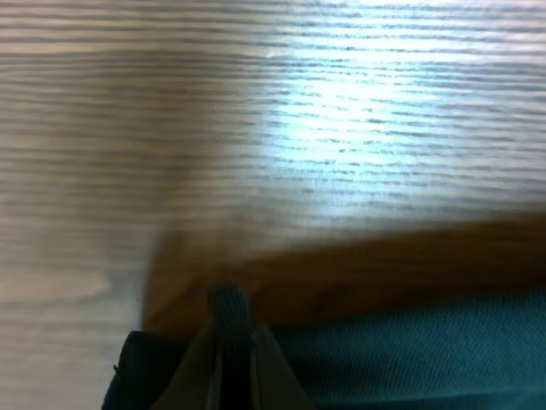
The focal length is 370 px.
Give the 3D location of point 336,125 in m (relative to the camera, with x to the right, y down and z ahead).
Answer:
(0.024, -0.030, 0.144)

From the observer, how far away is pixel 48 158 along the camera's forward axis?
0.139m

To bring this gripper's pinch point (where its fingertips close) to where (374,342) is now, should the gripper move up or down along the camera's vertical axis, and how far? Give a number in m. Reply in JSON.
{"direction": "down", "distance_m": 0.020}

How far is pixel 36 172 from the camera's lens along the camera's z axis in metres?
0.140

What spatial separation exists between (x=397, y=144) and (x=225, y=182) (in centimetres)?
6.8

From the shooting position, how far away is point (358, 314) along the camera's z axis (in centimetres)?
16.1

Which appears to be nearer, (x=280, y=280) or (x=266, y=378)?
(x=266, y=378)

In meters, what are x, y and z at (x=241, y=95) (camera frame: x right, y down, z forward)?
(-0.012, -0.041, 0.139)

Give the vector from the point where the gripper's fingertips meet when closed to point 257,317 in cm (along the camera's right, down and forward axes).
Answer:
(0.3, 1.5, 6.6)

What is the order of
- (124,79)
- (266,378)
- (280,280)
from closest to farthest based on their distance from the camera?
1. (266,378)
2. (124,79)
3. (280,280)

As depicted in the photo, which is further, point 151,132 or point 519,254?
point 519,254

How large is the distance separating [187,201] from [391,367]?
104mm

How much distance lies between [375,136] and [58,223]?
13.2 centimetres

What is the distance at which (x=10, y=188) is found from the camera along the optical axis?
0.460 feet

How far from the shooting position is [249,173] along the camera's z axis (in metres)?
0.146

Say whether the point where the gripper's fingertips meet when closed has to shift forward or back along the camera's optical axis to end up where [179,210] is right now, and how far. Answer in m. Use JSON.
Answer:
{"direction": "forward", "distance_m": 0.053}

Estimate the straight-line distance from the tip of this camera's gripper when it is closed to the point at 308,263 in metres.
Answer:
0.067

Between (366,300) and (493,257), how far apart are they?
54 mm

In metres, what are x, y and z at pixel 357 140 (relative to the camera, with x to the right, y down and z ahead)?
(0.032, -0.025, 0.145)

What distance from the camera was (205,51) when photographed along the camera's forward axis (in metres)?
0.134

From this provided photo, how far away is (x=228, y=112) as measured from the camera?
14.0cm

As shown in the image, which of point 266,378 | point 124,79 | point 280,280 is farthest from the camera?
point 280,280

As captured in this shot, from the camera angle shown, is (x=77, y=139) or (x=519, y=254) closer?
(x=77, y=139)

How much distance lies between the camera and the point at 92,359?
16.1cm

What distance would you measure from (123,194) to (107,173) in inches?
0.40

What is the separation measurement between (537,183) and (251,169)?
0.370 feet

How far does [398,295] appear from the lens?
16.2 cm
